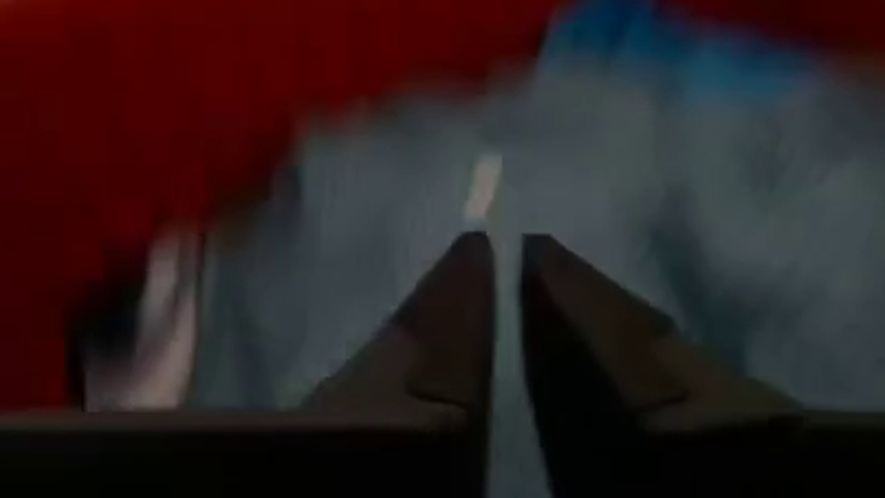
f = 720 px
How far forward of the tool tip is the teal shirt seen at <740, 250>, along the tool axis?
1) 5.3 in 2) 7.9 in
1)
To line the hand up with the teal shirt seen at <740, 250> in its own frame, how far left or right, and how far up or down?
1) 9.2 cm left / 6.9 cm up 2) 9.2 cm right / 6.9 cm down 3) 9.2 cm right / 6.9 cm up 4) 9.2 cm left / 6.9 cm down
2)
